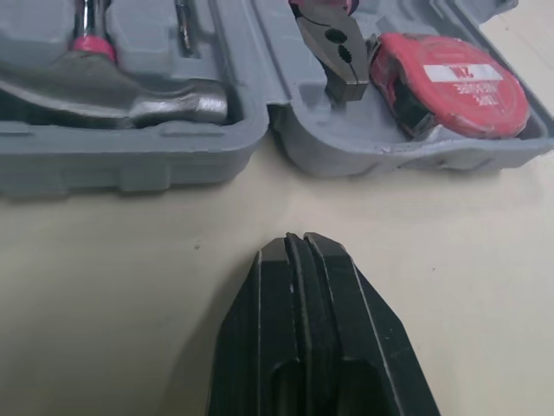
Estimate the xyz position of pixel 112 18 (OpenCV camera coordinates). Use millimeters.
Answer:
(-52, -59, 105)

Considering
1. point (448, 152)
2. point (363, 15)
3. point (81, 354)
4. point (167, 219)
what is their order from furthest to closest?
point (363, 15), point (448, 152), point (167, 219), point (81, 354)

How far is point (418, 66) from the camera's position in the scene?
0.131m

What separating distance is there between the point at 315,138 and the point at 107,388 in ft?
0.262

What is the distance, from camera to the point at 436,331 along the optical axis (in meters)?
0.101

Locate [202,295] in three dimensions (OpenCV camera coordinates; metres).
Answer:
(-0.020, 0.022, 0.087)

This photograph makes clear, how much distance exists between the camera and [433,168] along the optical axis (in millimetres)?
131

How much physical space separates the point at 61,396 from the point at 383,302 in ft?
0.222

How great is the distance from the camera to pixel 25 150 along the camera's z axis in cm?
6.9

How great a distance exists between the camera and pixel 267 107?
0.104 m

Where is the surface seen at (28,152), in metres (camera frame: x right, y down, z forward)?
(-0.051, -0.011, 0.069)

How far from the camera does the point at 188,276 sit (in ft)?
0.290

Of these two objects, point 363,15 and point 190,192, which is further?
point 363,15

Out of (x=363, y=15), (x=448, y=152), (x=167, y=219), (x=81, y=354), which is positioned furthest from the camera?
(x=363, y=15)

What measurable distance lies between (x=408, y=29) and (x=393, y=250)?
12.3cm

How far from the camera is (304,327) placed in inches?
2.40

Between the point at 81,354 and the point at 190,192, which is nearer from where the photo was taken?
the point at 81,354

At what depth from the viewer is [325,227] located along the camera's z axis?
10.9 cm

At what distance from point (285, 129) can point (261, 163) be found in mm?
14

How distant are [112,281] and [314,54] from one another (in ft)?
0.343

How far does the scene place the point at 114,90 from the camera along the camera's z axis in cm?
9.0

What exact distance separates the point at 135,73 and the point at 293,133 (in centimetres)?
5.1
